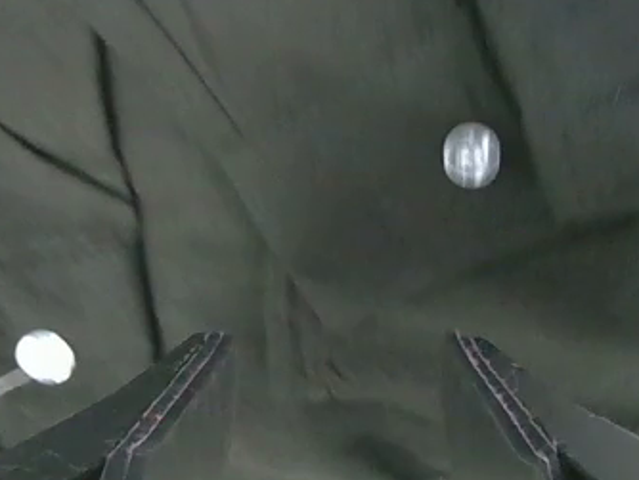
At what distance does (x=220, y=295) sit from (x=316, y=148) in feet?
0.161

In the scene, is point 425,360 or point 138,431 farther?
point 425,360

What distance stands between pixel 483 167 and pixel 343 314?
52 millimetres

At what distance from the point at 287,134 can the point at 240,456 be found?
3.78 inches

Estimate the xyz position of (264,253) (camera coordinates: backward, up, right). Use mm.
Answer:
(-188, -3, -13)

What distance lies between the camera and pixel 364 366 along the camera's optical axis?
0.671 ft

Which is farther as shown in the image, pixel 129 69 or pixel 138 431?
pixel 129 69

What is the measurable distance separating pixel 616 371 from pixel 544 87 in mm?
81

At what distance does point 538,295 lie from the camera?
0.188m

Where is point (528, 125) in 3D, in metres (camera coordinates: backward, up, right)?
(-0.162, 0.025, 0.046)

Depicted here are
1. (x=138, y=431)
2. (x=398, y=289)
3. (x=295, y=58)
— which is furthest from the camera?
(x=398, y=289)

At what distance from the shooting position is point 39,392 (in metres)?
0.217

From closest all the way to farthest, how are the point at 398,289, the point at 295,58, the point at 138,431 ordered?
1. the point at 138,431
2. the point at 295,58
3. the point at 398,289

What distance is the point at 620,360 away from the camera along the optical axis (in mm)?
190

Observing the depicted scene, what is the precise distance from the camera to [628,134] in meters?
0.157

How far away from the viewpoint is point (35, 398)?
0.217 m

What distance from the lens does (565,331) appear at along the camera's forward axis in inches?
7.43

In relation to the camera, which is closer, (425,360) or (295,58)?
(295,58)

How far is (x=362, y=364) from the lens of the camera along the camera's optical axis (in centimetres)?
20.4

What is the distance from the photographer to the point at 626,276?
183 mm

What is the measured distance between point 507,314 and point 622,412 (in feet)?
0.148

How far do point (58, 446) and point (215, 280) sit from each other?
108 millimetres

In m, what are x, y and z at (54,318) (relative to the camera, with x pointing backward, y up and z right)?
(-0.207, -0.021, -0.072)
